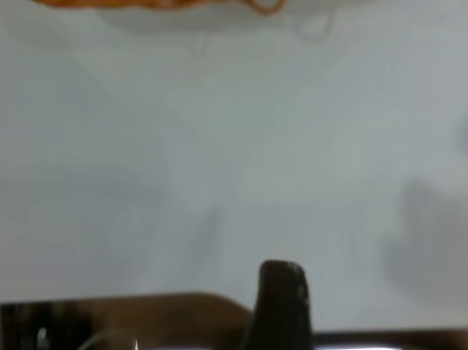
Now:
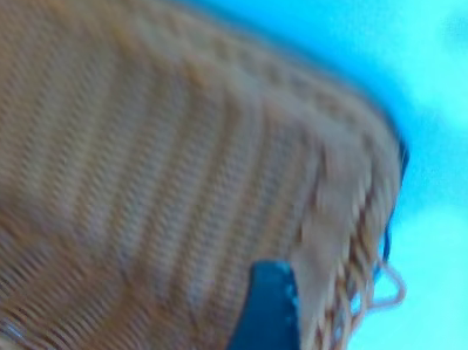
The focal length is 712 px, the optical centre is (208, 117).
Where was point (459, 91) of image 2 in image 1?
out of view
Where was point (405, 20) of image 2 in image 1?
out of view
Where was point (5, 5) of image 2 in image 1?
out of view
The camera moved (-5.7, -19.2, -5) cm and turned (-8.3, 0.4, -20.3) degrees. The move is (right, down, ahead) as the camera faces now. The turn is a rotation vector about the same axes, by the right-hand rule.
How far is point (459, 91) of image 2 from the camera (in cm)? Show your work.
Match in image 1: out of view, so can't triangulate
Estimated depth: about 42.3 cm
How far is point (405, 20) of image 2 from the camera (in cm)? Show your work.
Match in image 1: out of view, so can't triangulate
Estimated depth: about 42.6 cm
